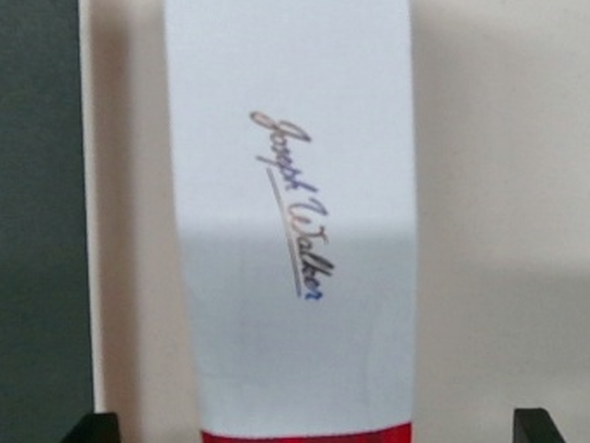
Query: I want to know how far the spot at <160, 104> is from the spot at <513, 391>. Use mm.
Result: Best guess: 133 mm.
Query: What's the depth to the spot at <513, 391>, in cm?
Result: Depth: 19.8 cm.
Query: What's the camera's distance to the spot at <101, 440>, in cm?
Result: Somewhere near 14.4 cm.
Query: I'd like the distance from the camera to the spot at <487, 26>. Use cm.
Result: Close to 18.0 cm.
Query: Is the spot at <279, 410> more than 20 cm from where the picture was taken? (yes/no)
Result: no
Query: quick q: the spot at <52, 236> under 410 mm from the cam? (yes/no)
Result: yes
